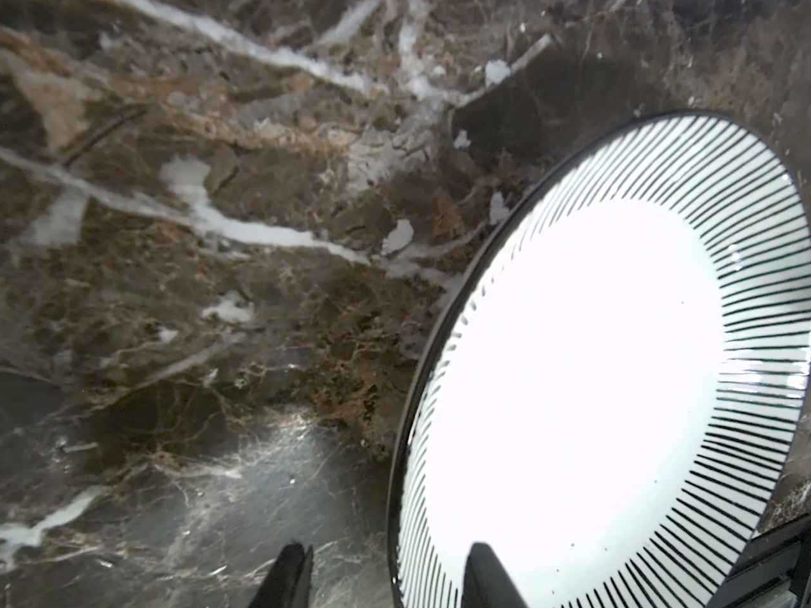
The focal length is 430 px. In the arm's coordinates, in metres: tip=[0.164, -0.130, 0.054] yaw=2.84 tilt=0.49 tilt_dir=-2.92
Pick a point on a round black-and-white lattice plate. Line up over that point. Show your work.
Round black-and-white lattice plate: at (610, 385)
Where the gripper would land: (315, 460)
Offset right in the image ≈ 0.118 m
Offset up in the image ≈ 0.010 m
Image right, in the arm's axes = (cos(yaw), sin(yaw)) = (cos(2.84), sin(2.84)) = (-0.955, 0.297)
Image up, in the arm's axes = (-sin(yaw), cos(yaw)) = (-0.297, -0.955)
Move = offset right · image right + offset up · image up = 0.118 · (-0.955, 0.297) + 0.010 · (-0.297, -0.955) = (-0.116, 0.025) m
Goal = tip + move = (0.164, -0.130) + (-0.116, 0.025) = (0.048, -0.105) m
Distance to move = √((-0.116)² + 0.025²) = 0.119 m
Lined up before moving (within 0.02 m)? 0.119 ≥ 0.02, so no
